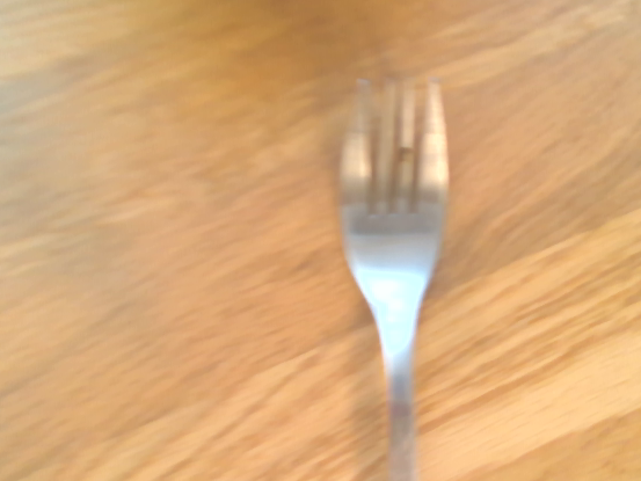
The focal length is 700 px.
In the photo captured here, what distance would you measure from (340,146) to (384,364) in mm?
59

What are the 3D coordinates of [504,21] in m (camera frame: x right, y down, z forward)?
(0.050, -0.060, 0.193)

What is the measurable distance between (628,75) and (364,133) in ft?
0.24

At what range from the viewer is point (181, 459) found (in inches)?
7.20

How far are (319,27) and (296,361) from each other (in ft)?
0.29

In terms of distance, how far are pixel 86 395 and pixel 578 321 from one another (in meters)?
0.13

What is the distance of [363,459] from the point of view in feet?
0.61

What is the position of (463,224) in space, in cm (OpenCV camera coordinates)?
(3.8, -0.4, 18.9)

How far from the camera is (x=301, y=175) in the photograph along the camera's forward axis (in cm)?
18.8

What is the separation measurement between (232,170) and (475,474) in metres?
0.10

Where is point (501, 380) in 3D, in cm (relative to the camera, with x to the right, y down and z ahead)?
(4.8, 3.7, 18.8)

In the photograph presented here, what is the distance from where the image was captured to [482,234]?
189mm

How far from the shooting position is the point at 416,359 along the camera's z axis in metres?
0.19

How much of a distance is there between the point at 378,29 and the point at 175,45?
0.05 metres

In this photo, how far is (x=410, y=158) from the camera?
0.19 meters

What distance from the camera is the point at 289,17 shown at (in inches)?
7.47

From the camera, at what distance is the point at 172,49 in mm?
188

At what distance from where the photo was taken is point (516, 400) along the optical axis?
0.615 ft
